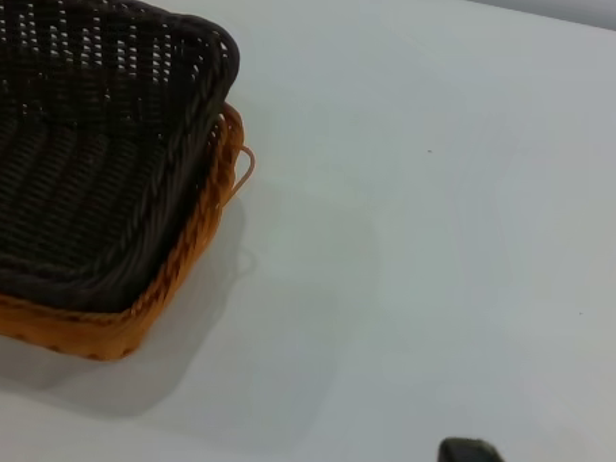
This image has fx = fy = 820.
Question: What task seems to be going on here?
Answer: Possibly stacking or unstacking baskets

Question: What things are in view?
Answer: Two woven baskets, a white surface, a dark gripper tip

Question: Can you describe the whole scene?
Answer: A dark brown woven basket sits inside or on top of an orange-brown woven one at the left of a plain white surface. Most of the surface is empty apart from a few tiny specks. A small part of something dark pokes in at the bottom edge, probably the gripper.

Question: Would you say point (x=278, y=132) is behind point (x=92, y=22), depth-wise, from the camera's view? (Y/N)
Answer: Y.

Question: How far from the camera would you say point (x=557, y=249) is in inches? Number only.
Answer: 24.0

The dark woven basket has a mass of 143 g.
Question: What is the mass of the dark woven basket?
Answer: The dark woven basket has a mass of 143 g.

